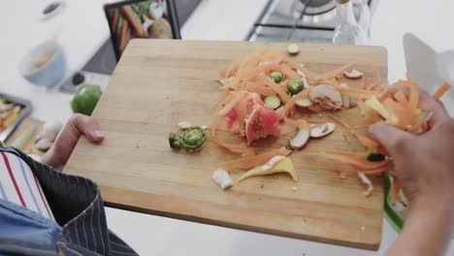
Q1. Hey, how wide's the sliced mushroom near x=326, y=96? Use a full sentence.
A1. The real width of the sliced mushroom near x=326, y=96 is roughly 35 mm.

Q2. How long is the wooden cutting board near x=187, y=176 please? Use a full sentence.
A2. At full length, the wooden cutting board near x=187, y=176 measures close to 461 mm.

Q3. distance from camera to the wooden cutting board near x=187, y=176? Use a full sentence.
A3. Measured from the camera, the wooden cutting board near x=187, y=176 is 1018 mm away.

